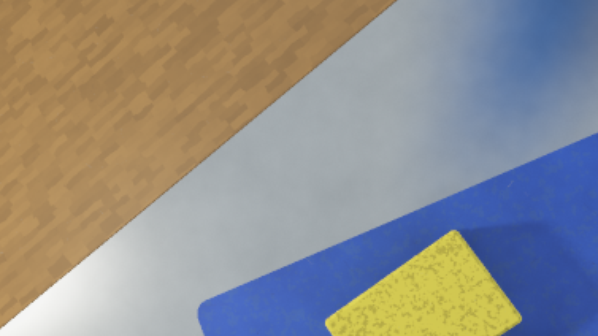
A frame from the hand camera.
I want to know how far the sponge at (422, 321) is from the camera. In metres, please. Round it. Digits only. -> 0.27
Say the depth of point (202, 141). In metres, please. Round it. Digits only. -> 1.35
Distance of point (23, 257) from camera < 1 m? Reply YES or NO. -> NO
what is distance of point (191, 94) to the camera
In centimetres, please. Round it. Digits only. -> 138
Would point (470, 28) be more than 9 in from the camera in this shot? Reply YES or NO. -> YES
